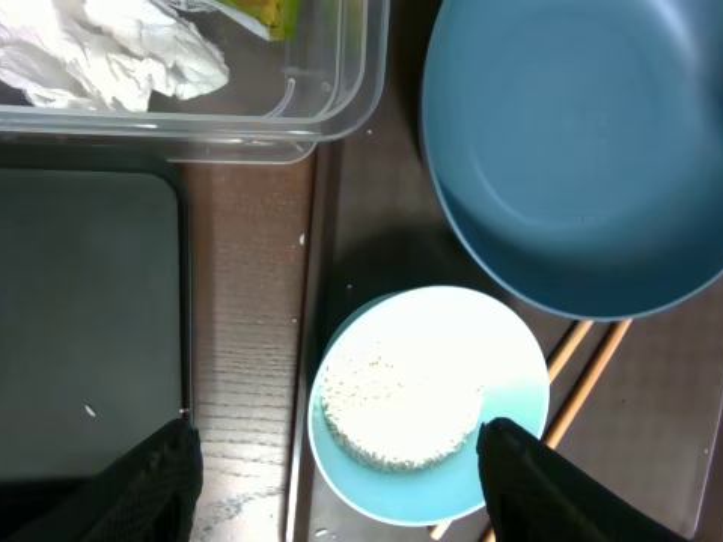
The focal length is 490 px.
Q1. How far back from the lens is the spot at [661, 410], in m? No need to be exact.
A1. Approximately 0.32 meters.

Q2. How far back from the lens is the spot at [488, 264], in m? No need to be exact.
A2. Approximately 0.24 meters.

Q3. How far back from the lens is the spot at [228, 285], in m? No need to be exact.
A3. Approximately 0.25 meters.

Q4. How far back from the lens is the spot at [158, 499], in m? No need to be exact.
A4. Approximately 0.07 meters.

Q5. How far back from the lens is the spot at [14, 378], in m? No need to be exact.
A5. Approximately 0.23 meters.

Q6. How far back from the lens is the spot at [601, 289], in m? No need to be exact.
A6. Approximately 0.26 meters.

